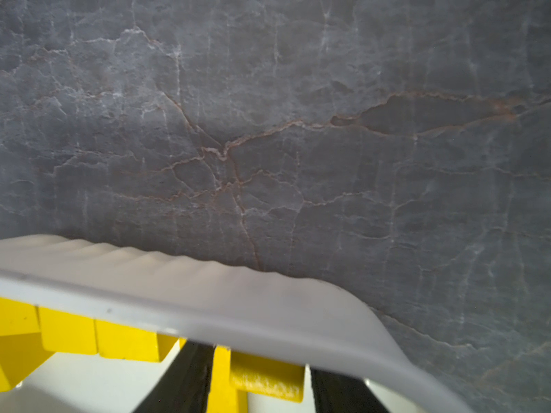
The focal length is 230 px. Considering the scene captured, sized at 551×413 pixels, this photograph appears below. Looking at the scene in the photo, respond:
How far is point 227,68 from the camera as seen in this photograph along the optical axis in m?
0.111

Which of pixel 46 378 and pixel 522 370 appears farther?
pixel 46 378

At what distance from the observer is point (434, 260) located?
0.367ft

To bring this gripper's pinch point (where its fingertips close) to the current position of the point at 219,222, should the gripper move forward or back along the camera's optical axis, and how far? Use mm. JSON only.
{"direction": "forward", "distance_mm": 24}

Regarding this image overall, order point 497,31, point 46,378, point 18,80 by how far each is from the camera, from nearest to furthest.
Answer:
point 497,31
point 18,80
point 46,378

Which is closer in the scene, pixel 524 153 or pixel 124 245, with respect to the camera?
pixel 524 153

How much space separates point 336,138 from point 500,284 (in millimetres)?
93

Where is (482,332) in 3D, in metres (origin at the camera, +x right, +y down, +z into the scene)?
(0.093, 0.053, 0.113)

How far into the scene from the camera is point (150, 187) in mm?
122

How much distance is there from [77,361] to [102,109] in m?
0.145

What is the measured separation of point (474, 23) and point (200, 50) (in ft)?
0.390

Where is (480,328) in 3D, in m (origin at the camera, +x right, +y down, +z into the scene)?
(0.092, 0.051, 0.113)

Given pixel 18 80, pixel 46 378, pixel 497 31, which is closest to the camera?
pixel 497 31

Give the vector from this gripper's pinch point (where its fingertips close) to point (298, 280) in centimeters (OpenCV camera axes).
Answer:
(1.7, -1.5, 1.8)

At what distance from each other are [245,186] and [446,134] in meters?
0.092

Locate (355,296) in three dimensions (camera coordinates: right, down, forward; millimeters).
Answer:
(38, 41, 117)

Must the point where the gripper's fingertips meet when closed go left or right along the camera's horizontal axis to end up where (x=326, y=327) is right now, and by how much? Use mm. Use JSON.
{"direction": "right", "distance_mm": 24}

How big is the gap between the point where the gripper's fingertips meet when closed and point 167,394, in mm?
42

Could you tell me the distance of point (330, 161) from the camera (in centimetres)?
11.1

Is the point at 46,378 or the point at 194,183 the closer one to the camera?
the point at 194,183

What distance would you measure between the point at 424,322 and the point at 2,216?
248 mm

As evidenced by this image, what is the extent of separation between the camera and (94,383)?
0.454ft

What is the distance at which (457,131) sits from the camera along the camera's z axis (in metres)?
0.105

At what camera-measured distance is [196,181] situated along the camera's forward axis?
11.9 centimetres

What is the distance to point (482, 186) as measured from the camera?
0.106m

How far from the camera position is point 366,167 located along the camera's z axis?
4.33 inches

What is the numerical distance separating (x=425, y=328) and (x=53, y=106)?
0.225 metres
